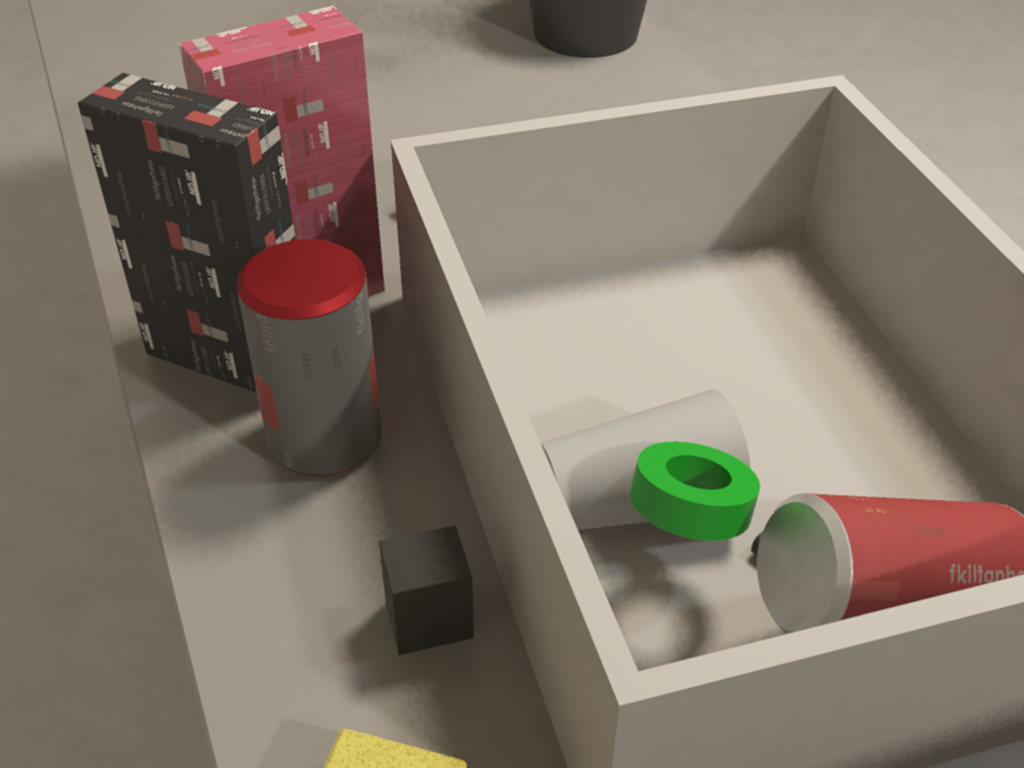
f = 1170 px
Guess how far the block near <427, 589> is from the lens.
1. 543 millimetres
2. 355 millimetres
1.
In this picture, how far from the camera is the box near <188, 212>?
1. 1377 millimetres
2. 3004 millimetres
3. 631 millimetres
3.
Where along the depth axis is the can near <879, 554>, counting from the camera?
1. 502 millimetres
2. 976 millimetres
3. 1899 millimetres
1.
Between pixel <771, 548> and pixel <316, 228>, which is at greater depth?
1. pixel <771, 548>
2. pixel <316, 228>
2.
